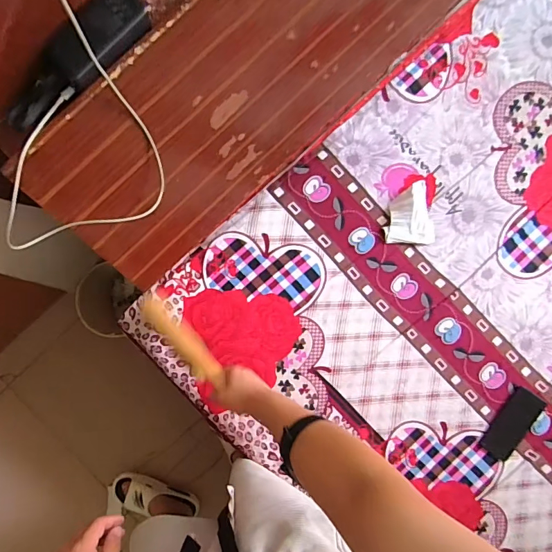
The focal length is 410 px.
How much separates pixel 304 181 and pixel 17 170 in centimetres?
60.1

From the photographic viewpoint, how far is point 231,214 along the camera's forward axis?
0.95 metres

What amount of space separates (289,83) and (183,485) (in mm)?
1195

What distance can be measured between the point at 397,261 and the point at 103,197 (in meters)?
0.65

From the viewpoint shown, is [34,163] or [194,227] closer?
[34,163]

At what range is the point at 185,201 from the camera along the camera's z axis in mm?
762

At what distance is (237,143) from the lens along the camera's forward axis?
2.549 ft

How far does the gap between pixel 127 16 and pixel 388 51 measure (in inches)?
23.24

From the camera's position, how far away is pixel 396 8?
0.87 metres

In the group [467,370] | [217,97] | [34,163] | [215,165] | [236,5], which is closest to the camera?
[34,163]

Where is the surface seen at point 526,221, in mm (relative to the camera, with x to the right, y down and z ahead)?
(573, -115, 1020)

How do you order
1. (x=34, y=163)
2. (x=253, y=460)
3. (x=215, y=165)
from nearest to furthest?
(x=34, y=163), (x=215, y=165), (x=253, y=460)

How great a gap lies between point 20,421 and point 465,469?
1383 mm

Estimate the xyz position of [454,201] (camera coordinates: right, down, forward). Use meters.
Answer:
(0.404, -0.160, 1.009)

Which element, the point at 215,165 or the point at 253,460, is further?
the point at 253,460

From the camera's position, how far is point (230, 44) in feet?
2.15

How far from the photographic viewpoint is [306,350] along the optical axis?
93.1cm

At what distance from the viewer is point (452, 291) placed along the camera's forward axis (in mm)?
979

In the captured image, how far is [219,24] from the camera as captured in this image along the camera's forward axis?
0.62 m

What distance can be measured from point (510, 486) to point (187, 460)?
932 millimetres

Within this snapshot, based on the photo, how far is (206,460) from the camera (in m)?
1.29

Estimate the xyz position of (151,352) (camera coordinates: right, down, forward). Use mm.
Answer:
(-280, 174, 888)

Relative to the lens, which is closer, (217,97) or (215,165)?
(217,97)
